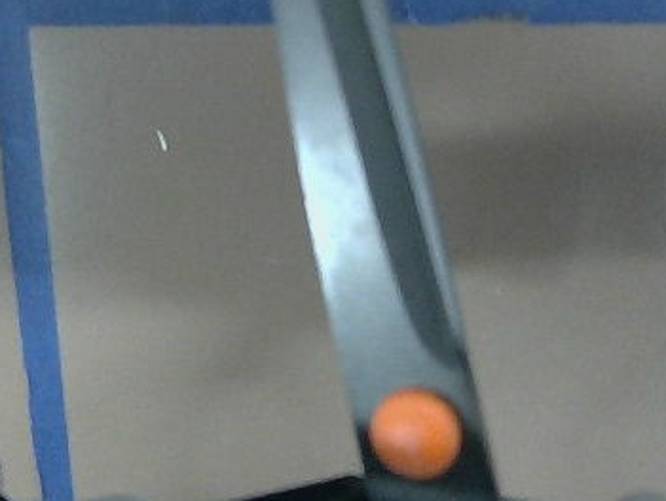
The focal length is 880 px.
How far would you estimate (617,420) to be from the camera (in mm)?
215

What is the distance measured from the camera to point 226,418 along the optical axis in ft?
0.716

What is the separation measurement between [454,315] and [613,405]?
0.366ft

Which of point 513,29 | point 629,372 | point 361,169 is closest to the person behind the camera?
point 361,169

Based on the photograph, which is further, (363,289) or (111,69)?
(111,69)

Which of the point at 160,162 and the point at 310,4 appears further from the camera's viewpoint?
the point at 160,162

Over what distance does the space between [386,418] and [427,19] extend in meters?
0.103

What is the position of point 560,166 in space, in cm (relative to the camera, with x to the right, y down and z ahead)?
(5.1, -1.9, 19.8)

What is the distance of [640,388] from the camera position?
0.212 m

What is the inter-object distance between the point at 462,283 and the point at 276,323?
45 millimetres

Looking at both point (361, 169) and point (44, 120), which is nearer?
point (361, 169)

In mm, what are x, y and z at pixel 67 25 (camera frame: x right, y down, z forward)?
(-60, -51, 193)

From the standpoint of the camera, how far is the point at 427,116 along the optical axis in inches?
7.70

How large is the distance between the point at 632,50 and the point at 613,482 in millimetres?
103

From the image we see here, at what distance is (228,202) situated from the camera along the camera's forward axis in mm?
203

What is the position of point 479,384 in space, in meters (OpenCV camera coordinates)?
(0.035, 0.032, 0.214)

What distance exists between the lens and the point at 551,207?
201 millimetres

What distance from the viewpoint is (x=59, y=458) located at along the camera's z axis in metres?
0.223

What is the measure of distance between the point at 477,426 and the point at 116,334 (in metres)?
0.120

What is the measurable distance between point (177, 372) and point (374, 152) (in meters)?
0.115

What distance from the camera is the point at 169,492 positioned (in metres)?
0.225

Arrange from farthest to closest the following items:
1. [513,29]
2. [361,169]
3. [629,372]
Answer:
[629,372] > [513,29] > [361,169]

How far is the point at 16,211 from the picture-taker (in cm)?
20.5
